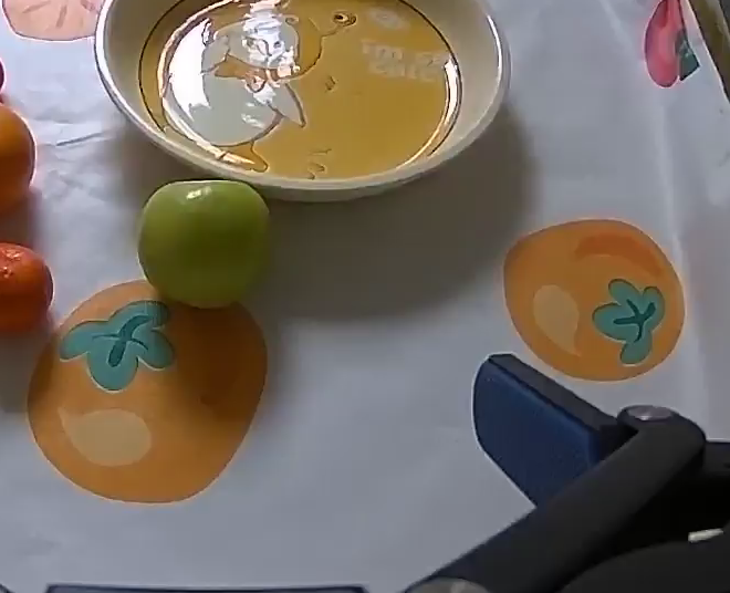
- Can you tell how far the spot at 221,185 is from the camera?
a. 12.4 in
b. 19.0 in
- a
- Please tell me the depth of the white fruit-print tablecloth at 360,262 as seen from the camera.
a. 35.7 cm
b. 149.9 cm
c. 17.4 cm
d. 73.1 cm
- a
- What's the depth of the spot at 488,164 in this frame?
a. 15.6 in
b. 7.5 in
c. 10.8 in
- a
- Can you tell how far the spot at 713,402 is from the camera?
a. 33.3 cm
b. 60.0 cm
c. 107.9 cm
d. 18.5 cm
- a
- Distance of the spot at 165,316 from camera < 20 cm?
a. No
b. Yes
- a
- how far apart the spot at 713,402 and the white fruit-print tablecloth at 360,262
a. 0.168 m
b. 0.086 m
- a
